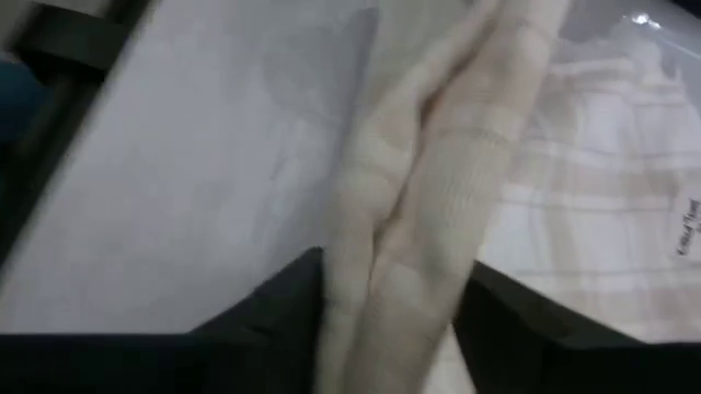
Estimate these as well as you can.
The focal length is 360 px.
State the position of the small tag relative to the fingertips of the gripper as x, y, z values in inches, with the camera axes being x forward, y left, z up. (4.8, -8.2, 0.2)
